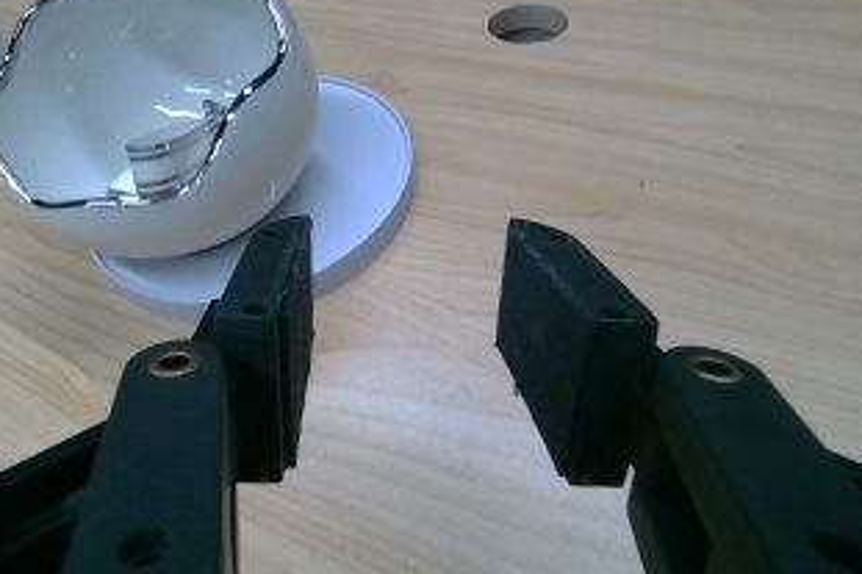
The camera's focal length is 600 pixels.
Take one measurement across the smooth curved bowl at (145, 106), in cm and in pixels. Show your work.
True span: about 12.4 cm
Edges: (25, 202), (286, 9)
Apparent span = sqrt((286 - 25)^2 + (202 - 9)^2) = 325 px
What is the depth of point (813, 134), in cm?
28.3
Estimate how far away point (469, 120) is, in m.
0.328
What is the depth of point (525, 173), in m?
0.294
